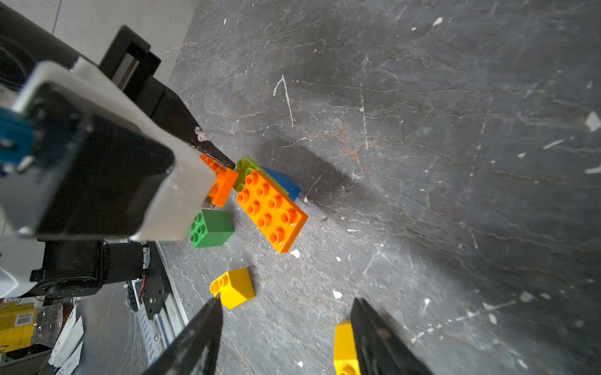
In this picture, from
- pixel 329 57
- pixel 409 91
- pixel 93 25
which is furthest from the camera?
pixel 93 25

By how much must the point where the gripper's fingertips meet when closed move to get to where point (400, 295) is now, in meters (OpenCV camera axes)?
(0.081, 0.024, 0.060)

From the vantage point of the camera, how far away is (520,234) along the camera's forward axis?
12.4 centimetres

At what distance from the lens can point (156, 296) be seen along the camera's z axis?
1.134 ft

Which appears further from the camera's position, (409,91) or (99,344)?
(99,344)

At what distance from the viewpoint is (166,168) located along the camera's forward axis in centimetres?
7.0

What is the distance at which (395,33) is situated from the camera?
0.18 meters

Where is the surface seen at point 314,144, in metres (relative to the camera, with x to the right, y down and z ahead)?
(0.026, -0.043, 0.218)

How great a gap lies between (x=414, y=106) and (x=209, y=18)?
413 mm

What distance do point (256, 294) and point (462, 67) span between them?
0.871ft

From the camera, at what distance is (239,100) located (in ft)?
1.00

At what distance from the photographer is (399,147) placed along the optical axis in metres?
0.17

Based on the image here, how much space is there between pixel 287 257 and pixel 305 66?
19.9 centimetres

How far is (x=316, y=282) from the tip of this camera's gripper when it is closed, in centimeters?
10.8

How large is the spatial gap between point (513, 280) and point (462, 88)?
12.0 cm

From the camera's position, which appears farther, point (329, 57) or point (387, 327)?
point (329, 57)

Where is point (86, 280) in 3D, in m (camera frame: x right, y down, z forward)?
(-0.293, 0.124, 0.304)

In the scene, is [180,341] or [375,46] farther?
[375,46]

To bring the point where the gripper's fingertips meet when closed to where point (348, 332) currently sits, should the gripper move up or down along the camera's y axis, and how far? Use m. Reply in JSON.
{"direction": "down", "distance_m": 0.050}

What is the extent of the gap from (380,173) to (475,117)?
6.9 centimetres

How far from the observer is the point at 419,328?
146 millimetres

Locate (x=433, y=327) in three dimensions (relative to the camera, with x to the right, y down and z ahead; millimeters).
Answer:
(97, 87, 142)

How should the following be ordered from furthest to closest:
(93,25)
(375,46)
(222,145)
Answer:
(93,25) > (222,145) > (375,46)

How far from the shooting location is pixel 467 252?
0.14 m

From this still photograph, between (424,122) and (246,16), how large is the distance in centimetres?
30.9

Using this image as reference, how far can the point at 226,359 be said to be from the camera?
0.25m

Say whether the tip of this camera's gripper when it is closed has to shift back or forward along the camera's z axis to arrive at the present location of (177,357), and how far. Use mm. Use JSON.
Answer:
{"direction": "back", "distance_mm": 32}
